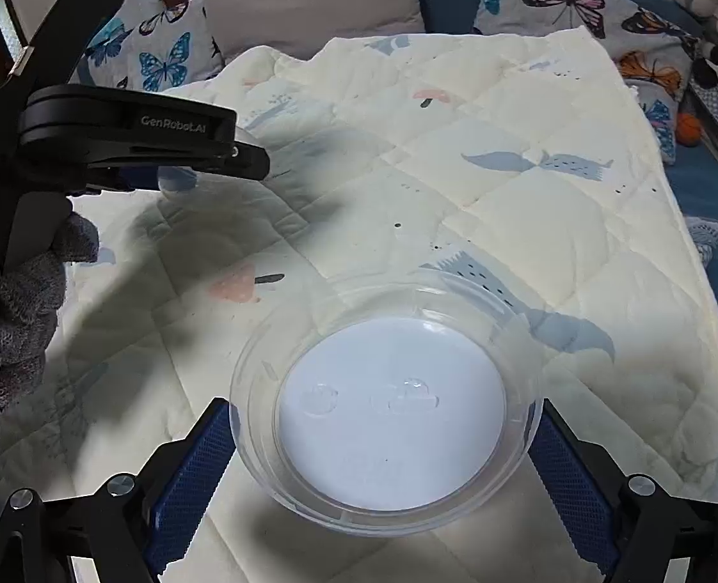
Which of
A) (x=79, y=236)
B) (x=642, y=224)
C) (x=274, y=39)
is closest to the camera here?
(x=79, y=236)

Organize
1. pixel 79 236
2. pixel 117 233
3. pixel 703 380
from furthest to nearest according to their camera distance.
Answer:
pixel 117 233
pixel 79 236
pixel 703 380

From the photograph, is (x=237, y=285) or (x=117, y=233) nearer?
(x=237, y=285)

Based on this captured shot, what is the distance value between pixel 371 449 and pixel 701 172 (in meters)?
0.98

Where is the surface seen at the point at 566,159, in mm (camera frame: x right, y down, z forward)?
(125, -81, 207)

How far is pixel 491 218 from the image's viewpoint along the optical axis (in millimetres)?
186

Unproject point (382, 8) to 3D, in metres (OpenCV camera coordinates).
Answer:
(0.048, -0.696, 0.787)

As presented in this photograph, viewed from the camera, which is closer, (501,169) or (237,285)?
(237,285)

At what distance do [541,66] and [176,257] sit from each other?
12.72 inches

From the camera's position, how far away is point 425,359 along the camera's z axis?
0.13 metres

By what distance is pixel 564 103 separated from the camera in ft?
0.79

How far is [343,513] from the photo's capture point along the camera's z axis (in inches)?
4.25

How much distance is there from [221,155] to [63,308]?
16.3 centimetres

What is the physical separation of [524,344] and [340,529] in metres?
0.09

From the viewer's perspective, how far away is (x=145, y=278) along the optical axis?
202mm

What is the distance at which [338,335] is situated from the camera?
143 millimetres

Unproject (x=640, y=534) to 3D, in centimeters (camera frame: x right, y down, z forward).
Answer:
(5.2, 4.6, 4.9)

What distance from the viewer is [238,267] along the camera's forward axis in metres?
0.19

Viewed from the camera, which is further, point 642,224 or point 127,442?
point 642,224

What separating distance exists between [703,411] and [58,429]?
293 millimetres

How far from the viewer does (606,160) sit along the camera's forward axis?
0.20 metres

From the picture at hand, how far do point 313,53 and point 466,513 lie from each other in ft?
3.41

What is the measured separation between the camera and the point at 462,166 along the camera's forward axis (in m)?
0.21
